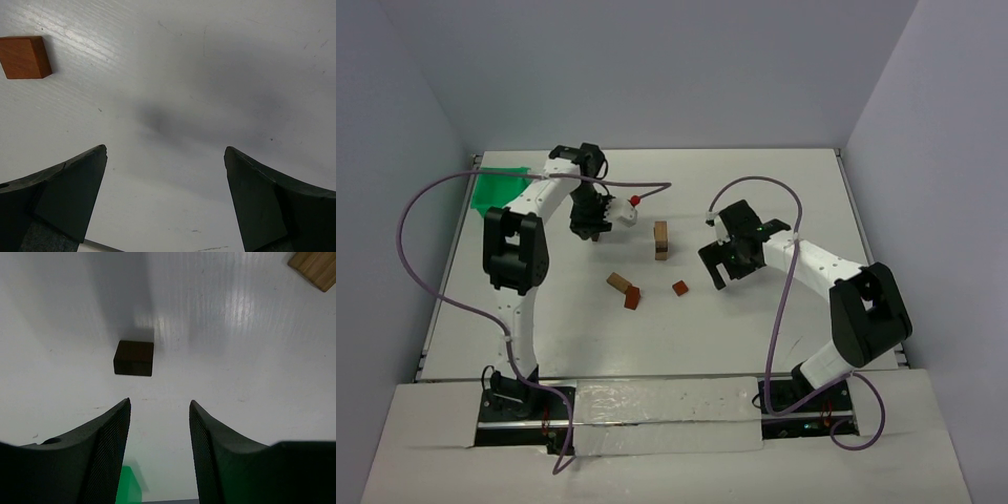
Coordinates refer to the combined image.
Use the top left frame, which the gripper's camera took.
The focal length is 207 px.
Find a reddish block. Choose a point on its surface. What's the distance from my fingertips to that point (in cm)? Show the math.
Where the fingertips would meet: pixel (164, 150), depth ≈ 14.9 cm
Reddish block: pixel (24, 56), depth ≈ 15.2 cm
Ahead = object depth − fingertip depth = 15.2 − 14.9 = 0.3 cm
Right of the fingertips ≈ -10.4 cm
Down from the fingertips ≈ -6.9 cm
Straight-line distance = √(ahead² + right² + down²) = √(0.3² + (-10.4)² + (-6.9)²) = 12.5 cm
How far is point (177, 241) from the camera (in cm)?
27.8
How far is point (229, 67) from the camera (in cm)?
16.6
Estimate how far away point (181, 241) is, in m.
0.28
